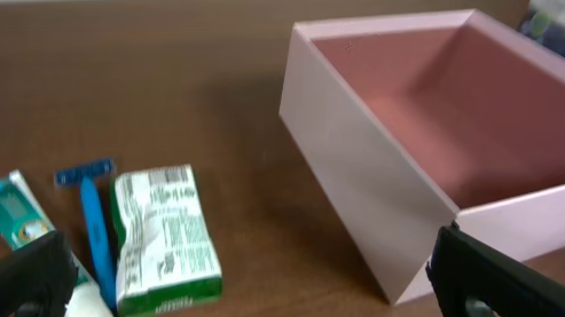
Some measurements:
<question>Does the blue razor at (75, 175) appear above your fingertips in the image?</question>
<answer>Yes.</answer>
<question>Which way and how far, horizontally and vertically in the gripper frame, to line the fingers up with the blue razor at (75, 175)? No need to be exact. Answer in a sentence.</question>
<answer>Move 131 millimeters left and 85 millimeters down.</answer>
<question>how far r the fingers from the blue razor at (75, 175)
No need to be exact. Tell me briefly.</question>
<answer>219 millimeters away.</answer>
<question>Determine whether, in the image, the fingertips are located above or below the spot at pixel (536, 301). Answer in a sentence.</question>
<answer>The fingertips appear above the spot at pixel (536, 301) in the image.</answer>
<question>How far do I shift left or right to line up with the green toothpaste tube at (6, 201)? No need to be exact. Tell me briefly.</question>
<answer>Should be 164 millimeters left.</answer>
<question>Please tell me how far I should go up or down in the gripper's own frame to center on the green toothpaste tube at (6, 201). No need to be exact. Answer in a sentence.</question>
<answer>It's 85 millimeters down in the gripper's frame.</answer>
